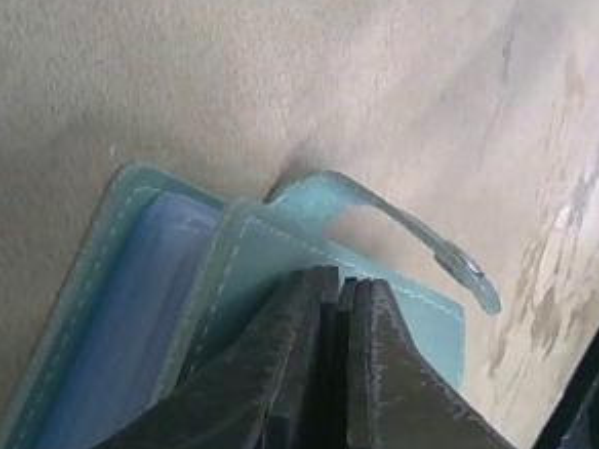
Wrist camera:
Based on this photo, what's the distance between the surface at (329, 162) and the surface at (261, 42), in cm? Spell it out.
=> Four centimetres.
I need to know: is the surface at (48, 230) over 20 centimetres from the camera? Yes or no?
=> No.
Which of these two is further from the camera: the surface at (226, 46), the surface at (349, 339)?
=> The surface at (226, 46).
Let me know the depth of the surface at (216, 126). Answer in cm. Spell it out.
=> Sixteen centimetres.
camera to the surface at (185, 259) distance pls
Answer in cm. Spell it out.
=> Fourteen centimetres.
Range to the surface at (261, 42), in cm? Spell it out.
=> Sixteen centimetres.
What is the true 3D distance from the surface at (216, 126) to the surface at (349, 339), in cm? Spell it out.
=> Six centimetres.
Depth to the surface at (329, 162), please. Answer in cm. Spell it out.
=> Nineteen centimetres.
